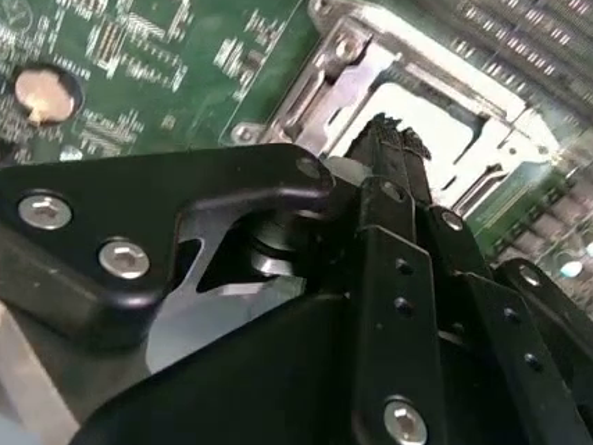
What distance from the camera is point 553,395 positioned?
7.6 centimetres

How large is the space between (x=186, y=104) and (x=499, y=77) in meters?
0.109

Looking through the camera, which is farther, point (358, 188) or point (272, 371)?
point (358, 188)

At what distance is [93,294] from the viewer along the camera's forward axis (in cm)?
6.7

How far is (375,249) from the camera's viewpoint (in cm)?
9.3

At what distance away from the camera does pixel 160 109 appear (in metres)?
0.200

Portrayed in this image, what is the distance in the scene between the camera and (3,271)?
7.0 centimetres

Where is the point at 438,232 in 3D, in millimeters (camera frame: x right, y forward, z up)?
(31, 118, -2)

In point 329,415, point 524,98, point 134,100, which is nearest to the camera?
point 329,415

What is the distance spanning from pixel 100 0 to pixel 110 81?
0.028 m

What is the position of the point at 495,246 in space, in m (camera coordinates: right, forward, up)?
(0.082, 0.221, -0.010)

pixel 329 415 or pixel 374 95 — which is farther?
pixel 374 95

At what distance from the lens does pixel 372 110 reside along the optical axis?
0.596 ft

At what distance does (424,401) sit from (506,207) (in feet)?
0.521

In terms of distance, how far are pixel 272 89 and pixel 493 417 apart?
0.140 m

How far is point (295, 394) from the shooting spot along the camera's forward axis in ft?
0.229

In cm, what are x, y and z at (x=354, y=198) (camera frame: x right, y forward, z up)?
(1.3, 12.1, 0.5)

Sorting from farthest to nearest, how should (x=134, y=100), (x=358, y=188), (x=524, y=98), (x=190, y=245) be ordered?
(x=134, y=100), (x=524, y=98), (x=358, y=188), (x=190, y=245)

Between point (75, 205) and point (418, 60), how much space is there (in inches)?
5.08

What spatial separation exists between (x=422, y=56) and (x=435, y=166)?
0.040 m

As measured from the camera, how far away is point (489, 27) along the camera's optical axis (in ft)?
0.541

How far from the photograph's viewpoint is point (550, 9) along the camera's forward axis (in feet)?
0.519

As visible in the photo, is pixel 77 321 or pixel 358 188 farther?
pixel 358 188
